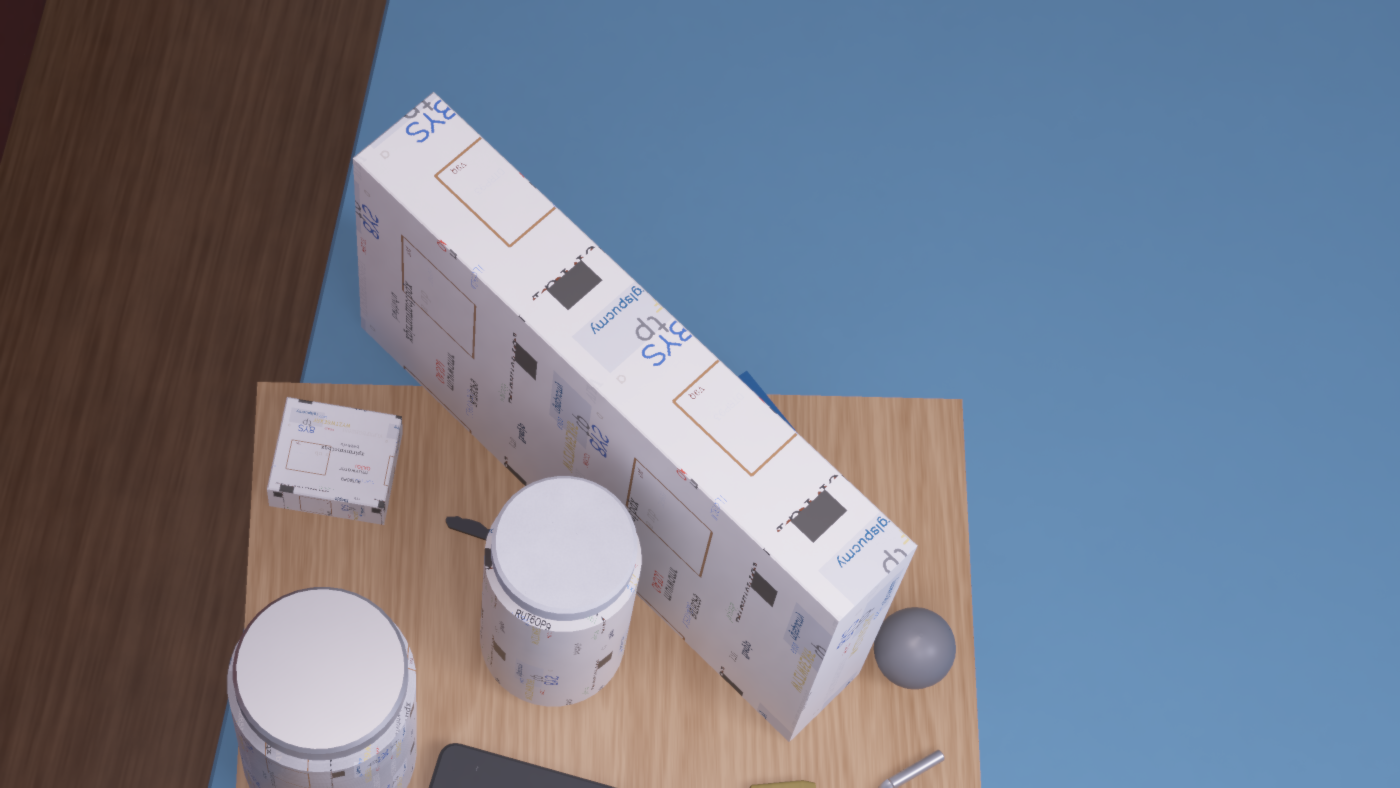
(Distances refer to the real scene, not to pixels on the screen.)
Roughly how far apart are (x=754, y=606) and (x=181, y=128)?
1.106 meters

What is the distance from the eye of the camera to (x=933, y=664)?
1504 millimetres

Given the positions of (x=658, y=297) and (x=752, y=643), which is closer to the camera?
(x=752, y=643)

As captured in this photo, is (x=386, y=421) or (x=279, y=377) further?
(x=279, y=377)

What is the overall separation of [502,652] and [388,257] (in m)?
0.206

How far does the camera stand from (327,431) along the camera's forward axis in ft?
5.039

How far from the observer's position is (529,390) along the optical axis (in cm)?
144.5

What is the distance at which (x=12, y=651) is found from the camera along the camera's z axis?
219.1 centimetres

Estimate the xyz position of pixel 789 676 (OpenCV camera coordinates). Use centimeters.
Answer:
(4.4, 14.0, 144.4)

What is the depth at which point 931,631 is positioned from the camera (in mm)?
1505

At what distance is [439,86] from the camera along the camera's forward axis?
165.1 cm

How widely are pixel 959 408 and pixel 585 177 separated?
0.246 metres

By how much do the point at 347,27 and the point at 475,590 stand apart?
0.989 meters

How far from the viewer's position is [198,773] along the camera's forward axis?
2168 millimetres

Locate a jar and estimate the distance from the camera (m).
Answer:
(324, 694), 1.359 m

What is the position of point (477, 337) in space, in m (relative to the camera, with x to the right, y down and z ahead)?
(-0.110, -0.028, 1.450)

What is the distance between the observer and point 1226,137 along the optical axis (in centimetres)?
168.3

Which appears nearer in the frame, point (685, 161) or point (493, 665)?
point (493, 665)
